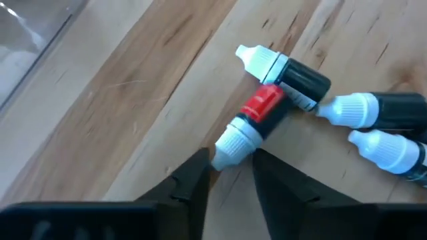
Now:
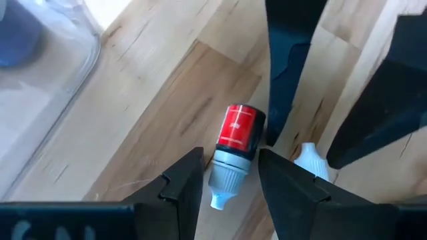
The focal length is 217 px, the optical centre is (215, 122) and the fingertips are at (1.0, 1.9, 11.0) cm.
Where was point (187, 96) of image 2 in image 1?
[170, 14]
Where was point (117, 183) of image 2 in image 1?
[107, 83]
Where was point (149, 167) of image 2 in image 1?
[135, 70]
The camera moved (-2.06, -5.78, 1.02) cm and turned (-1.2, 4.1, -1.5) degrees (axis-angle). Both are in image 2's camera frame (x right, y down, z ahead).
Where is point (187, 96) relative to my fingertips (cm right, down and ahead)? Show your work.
Same point in image 1: (170, 14)
Lens distortion: small
Without the rotation = (170, 14) rotated by (1.2, -4.1, 1.5) degrees = (156, 5)
Shift in y = 5 - 96 = -91 px
Pixels from centre = 5 - 122 = -117 px
Depth = (focal length * move down - pixels from centre * move ahead) / shift = (217 * (-5.78) - (-117) * 1.02) / (-91) = (-1254.26 - (-119.34)) / (-91) = -1134.92 / (-91) = 12.5 cm
Right of the camera = (x - centre x) * depth / focal length = (187 - 215) * 12.5 / 217 = -1.6 cm
Down from the camera = (y - centre y) * depth / focal length = (96 - 122) * 12.5 / 217 = -1.5 cm
Offset = (right, down, depth) - fingertips = (-1.6, -1.5, 12.5) - (1.0, 1.9, 11.0) = (-2.6, -3.4, 1.5) cm
Would closing now pinch that exact spot? no
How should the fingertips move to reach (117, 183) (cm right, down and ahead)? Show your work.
Same point in image 1: (107, 83)
Lens distortion: small
Without the rotation = (107, 83) rotated by (1.2, -4.1, 1.5) degrees = (88, 73)
Shift in y = 73 - 183 = -110 px
Pixels from centre = 73 - 122 = -49 px
Depth = (focal length * move down - pixels from centre * move ahead) / shift = (217 * (-5.78) - (-49) * 1.02) / (-110) = (-1254.26 - (-49.98)) / (-110) = -1204.28 / (-110) = 10.9 cm
Right of the camera = (x - centre x) * depth / focal length = (117 - 215) * 10.9 / 217 = -4.9 cm
Down from the camera = (y - centre y) * depth / focal length = (183 - 122) * 10.9 / 217 = 3.1 cm
Offset = (right, down, depth) - fingertips = (-4.9, 3.1, 10.9) - (1.0, 1.9, 11.0) = (-5.9, 1.2, -0.1) cm
Would closing now pinch that exact spot? no
